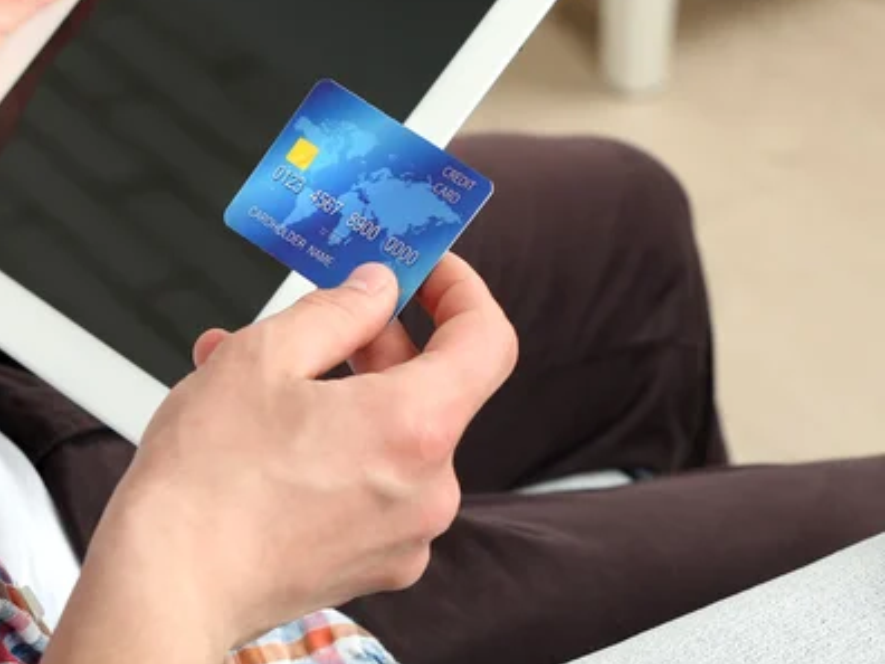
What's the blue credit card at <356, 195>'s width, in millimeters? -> 73 millimetres
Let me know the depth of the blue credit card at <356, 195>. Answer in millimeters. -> 915 millimetres
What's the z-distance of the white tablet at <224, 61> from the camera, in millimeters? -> 1029 millimetres
